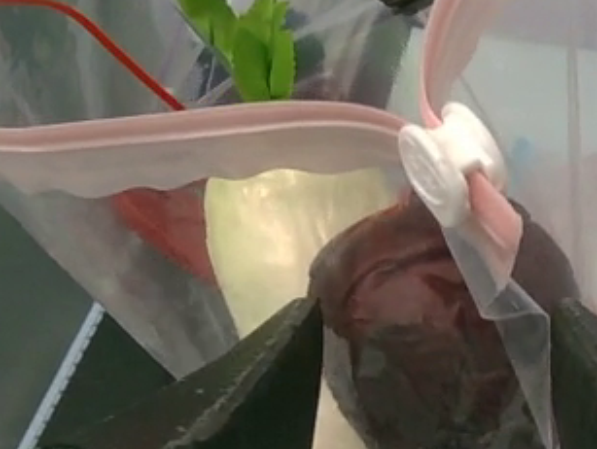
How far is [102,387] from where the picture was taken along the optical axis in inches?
21.06

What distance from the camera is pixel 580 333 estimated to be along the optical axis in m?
0.13

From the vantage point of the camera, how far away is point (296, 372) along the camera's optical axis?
0.456 ft

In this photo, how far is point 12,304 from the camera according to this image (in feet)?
1.95

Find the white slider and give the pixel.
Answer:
(450,158)

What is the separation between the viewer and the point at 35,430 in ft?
1.70

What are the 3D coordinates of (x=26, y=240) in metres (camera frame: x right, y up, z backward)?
(-0.205, -0.014, -0.636)

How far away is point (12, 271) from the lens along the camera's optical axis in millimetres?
615

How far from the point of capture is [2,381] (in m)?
0.55

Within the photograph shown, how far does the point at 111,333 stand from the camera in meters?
0.56
